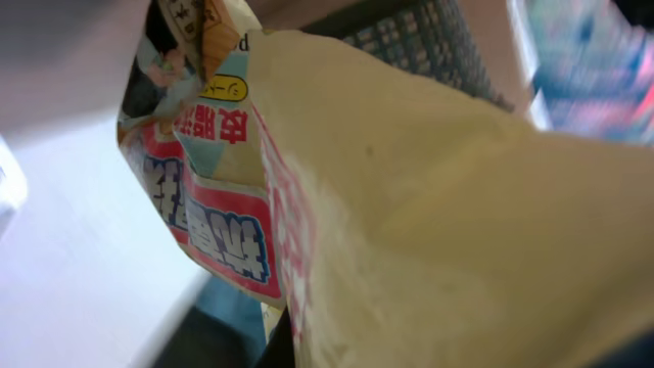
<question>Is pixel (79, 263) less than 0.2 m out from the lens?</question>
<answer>No.</answer>
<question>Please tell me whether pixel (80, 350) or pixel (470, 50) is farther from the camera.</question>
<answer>I'd go with pixel (470, 50).</answer>
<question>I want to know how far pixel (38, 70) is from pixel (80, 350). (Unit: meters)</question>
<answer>It's about 0.375 m.</answer>
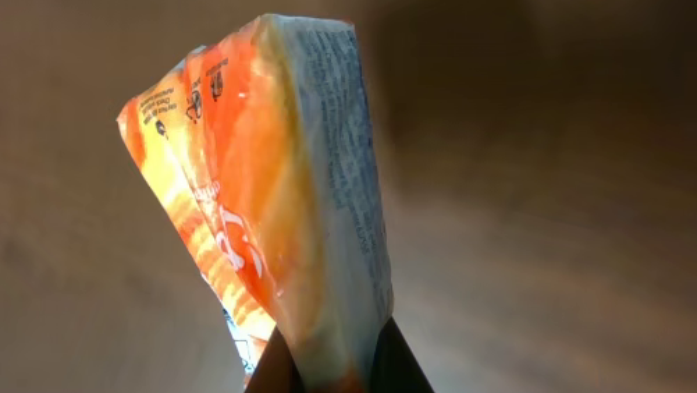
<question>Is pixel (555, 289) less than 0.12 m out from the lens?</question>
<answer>No.</answer>
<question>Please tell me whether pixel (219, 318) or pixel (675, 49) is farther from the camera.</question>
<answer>I'd go with pixel (219, 318).</answer>
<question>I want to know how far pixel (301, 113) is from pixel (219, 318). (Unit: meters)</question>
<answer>It's about 0.161 m.</answer>
